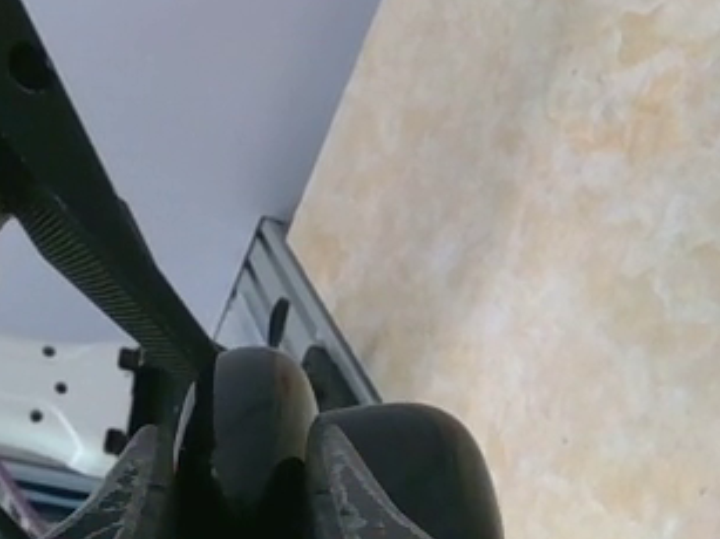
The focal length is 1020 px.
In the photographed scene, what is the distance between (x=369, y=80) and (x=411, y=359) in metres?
0.249

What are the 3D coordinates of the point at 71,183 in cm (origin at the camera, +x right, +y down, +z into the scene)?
(-5.3, -1.6, 18.2)

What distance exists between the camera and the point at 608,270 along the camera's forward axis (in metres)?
0.454

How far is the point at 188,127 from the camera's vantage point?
0.826 m

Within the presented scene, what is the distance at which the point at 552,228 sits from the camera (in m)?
0.498

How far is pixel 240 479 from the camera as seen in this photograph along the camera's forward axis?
128mm

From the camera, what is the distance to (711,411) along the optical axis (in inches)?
14.96

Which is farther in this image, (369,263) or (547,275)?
(369,263)

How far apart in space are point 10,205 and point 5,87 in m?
0.034

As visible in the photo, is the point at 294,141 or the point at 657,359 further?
the point at 294,141

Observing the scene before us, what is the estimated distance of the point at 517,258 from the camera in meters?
0.518

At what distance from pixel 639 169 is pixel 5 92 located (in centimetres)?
33.0

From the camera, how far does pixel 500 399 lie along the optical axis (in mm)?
500

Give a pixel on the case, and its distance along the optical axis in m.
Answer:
(247, 444), 0.134 m

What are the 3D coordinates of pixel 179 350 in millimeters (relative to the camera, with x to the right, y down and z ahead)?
(-34, 15, 186)

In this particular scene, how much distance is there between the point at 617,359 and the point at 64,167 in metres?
0.303

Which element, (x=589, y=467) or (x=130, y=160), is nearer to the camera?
(x=589, y=467)

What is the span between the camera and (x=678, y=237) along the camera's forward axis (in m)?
0.419
